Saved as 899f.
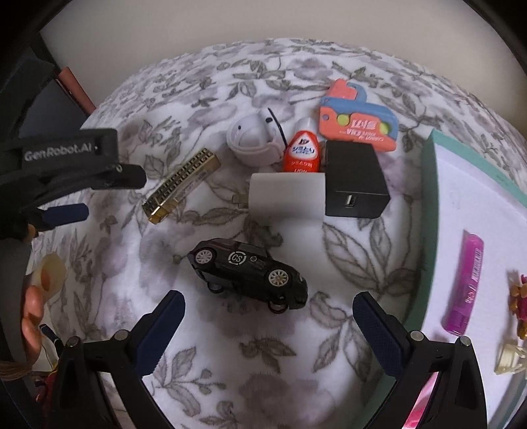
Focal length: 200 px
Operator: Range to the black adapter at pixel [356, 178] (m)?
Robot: About 0.116 m from the camera.
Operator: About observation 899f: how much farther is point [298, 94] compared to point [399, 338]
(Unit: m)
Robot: Something like 0.137 m.
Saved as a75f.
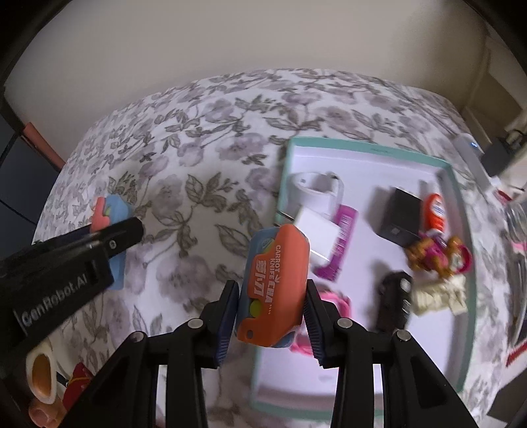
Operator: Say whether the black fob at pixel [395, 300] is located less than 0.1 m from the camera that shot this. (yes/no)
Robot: no
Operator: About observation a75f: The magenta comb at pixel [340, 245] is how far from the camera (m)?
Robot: Maybe 0.188 m.
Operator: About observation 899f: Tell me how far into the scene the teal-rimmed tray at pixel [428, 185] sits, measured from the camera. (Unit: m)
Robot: Roughly 0.119 m from the viewpoint.
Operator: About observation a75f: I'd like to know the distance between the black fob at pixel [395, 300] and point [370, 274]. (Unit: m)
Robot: Around 0.043 m, point to point.
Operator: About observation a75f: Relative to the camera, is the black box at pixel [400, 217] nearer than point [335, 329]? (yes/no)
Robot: no
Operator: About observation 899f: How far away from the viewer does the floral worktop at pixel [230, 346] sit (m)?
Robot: About 0.120 m from the camera.
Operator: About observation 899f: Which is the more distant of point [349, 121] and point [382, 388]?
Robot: Point [349, 121] lies farther out.
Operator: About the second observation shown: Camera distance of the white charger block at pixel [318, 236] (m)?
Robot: Around 0.173 m.
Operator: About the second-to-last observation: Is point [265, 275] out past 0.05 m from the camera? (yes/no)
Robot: yes
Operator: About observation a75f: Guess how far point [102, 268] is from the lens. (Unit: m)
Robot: Point [102, 268] sits about 0.060 m away.
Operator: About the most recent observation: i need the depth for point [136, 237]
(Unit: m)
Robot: I'd estimate 0.118 m.
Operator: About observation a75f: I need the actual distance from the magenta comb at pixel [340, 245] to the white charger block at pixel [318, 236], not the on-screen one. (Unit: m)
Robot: It comes to 0.031 m.
